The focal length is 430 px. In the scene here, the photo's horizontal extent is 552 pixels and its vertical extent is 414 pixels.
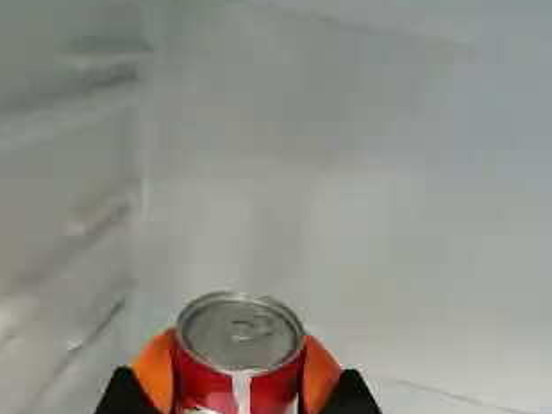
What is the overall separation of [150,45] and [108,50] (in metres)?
0.05

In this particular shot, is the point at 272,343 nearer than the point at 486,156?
Yes

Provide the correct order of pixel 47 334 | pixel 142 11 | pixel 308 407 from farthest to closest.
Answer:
pixel 142 11 > pixel 47 334 > pixel 308 407

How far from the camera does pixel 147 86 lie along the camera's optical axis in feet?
0.99

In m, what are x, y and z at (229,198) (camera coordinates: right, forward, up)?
(-0.034, 0.318, 0.005)

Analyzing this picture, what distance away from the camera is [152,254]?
1.109ft

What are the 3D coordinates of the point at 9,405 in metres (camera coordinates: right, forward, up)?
(-0.140, 0.199, -0.103)

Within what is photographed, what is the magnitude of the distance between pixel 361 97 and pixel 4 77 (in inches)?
8.00

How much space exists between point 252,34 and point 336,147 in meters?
0.09

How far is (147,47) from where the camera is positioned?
28.9cm

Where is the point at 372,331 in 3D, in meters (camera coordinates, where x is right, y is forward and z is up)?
(0.077, 0.333, -0.099)

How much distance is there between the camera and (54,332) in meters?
0.23

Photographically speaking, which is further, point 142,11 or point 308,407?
point 142,11

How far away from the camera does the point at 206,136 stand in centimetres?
30.9

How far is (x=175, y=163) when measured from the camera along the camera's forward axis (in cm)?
31.6

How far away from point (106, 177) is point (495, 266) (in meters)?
0.27

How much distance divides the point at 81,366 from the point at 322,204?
0.21 meters

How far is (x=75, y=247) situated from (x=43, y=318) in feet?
0.15

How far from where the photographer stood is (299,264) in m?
0.33

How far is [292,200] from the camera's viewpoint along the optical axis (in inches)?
12.34

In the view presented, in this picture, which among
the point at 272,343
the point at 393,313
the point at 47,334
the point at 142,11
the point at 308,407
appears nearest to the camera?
the point at 308,407

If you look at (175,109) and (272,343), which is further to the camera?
(175,109)

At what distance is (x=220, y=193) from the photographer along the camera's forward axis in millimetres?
318
